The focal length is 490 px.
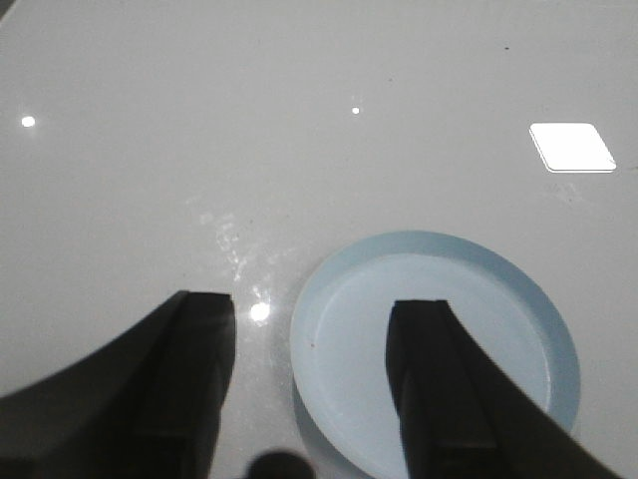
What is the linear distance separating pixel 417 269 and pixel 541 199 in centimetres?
14.1

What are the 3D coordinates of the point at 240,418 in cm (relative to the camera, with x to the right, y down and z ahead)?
(-4.8, 12.3, 30.2)

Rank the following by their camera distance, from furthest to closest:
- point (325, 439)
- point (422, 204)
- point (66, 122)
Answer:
point (66, 122) → point (422, 204) → point (325, 439)

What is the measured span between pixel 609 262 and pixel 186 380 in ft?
1.29

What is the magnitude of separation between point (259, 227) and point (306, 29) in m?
0.33

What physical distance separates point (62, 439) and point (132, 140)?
0.45m

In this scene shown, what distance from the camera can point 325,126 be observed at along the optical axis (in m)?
0.49

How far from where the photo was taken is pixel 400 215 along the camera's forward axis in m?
0.42

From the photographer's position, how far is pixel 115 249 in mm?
385

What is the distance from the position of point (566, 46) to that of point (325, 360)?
0.51 meters

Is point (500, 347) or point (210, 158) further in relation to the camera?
point (210, 158)

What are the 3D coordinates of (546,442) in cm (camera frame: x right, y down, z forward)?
(3.1, 3.1, 6.8)

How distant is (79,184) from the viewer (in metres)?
0.43

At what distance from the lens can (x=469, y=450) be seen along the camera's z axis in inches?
2.73

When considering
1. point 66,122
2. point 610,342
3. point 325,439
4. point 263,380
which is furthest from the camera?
point 66,122

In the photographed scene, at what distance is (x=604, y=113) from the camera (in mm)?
515

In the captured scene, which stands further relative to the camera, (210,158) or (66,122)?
(66,122)

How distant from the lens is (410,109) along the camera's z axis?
1.685ft

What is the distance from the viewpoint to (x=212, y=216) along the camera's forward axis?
1.348 feet

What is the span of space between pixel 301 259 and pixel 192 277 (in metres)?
0.08

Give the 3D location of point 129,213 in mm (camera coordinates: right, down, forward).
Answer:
(-159, -3, 410)

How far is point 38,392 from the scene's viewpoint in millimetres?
71
